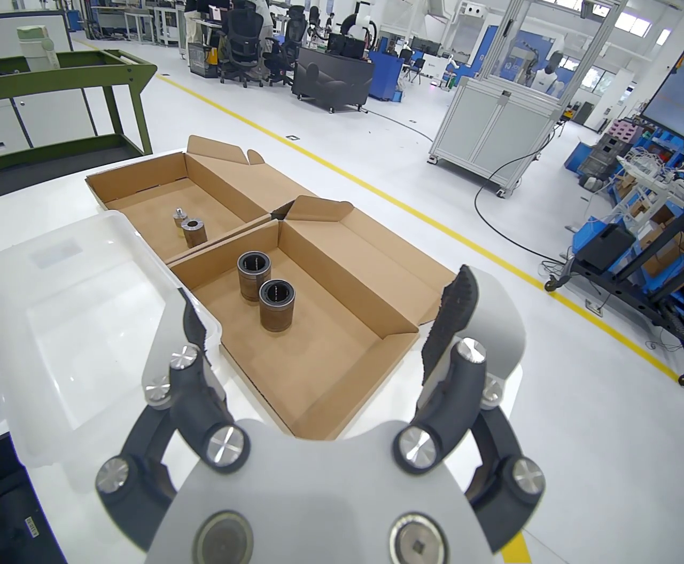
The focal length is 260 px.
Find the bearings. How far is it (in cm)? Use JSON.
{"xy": [256, 274], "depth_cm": 39.2}
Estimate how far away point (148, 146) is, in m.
0.916
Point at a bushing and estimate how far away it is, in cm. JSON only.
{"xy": [192, 234], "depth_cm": 46.3}
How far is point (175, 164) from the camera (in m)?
0.609
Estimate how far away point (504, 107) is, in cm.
225.4
